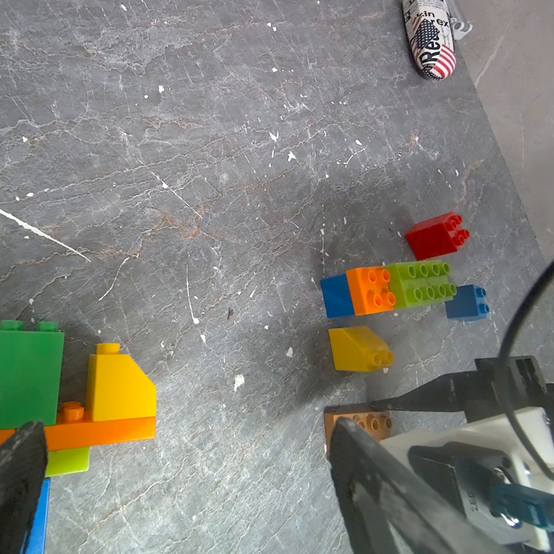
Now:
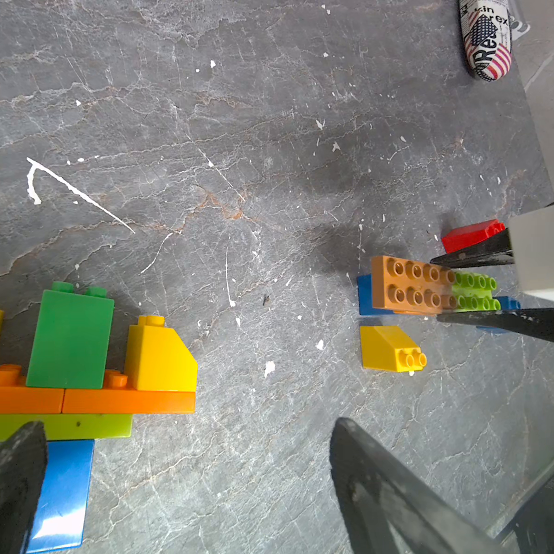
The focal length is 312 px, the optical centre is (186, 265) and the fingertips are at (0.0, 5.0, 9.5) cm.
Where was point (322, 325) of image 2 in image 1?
[290, 333]
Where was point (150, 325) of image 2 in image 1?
[104, 353]
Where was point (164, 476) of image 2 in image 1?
[135, 505]
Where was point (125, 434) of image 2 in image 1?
[82, 468]
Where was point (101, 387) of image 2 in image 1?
[54, 422]
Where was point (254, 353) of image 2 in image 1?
[221, 368]
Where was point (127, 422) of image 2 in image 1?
[85, 456]
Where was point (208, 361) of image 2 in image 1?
[174, 382]
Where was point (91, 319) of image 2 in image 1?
[40, 355]
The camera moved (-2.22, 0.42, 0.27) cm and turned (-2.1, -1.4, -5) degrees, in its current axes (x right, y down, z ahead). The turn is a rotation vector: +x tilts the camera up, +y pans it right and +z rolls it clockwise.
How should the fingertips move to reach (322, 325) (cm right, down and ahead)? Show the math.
Match in image 1: (290, 333)
Lens distortion: small
Corrected for the turn = (290, 333) rotated by (2.1, 1.4, 5) degrees = (292, 331)
Shift in x = 292 - 322 = -30 px
Pixels from centre = 292 - 186 = 106 px
Depth = (focal length * move right - pixels from centre * move ahead) / shift = (312 * (-2.22) - 106 * 0.27) / (-30) = (-692.64 - 28.62) / (-30) = -721.26 / (-30) = 24.0 cm
Right of the camera: about 10.5 cm
Down from the camera: about 4.3 cm
From the fingertips = (right, down, depth) - fingertips = (10.5, 4.3, 24.0) - (0.0, 5.0, 9.5) = (10.5, -0.7, 14.5) cm
Between the fingers? no
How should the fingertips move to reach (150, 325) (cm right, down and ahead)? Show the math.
Match in image 1: (104, 353)
Lens distortion: small
Corrected for the turn = (104, 353) rotated by (2.1, 1.4, 5) degrees = (106, 333)
Shift in x = 106 - 150 = -44 px
Pixels from centre = 106 - 186 = -80 px
Depth = (focal length * move right - pixels from centre * move ahead) / shift = (312 * (-2.22) - (-80) * 0.27) / (-44) = (-692.64 - (-21.6)) / (-44) = -671.04 / (-44) = 15.3 cm
Right of the camera: about -1.8 cm
Down from the camera: about 2.7 cm
From the fingertips = (right, down, depth) - fingertips = (-1.8, 2.7, 15.3) - (0.0, 5.0, 9.5) = (-1.8, -2.3, 5.8) cm
Between the fingers? no
